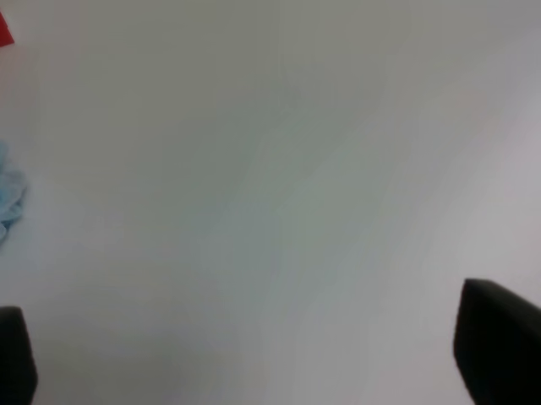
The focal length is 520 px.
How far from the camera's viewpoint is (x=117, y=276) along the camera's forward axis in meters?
0.397

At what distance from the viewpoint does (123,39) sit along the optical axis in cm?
54.2

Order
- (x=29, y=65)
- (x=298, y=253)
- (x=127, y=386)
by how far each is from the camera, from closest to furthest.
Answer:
(x=127, y=386)
(x=298, y=253)
(x=29, y=65)

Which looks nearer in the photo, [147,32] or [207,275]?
[207,275]

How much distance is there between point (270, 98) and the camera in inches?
19.58

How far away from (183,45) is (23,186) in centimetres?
21.5

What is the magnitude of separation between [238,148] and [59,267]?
0.178 meters

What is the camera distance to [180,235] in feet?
1.365

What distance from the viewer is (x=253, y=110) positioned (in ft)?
1.603

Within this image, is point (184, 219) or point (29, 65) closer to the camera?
point (184, 219)

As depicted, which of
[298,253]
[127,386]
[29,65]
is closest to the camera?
[127,386]

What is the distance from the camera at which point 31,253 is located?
40.8 centimetres

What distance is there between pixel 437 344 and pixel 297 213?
0.146 meters

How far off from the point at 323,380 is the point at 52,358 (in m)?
0.188

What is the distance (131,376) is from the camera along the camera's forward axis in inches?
14.04

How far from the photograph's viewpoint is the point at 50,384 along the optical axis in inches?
13.94

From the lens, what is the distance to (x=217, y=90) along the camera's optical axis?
50.3cm

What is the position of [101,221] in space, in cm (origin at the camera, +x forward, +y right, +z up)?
(42.4, -14.2, -0.7)

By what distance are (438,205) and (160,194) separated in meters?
0.232

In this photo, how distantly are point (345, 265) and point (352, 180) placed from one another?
0.271ft

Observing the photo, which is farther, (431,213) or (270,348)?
(431,213)

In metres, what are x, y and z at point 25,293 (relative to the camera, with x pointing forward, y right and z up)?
(0.390, -0.186, -0.060)

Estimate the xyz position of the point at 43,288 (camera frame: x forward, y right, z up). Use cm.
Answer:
(39.2, -17.4, -5.7)
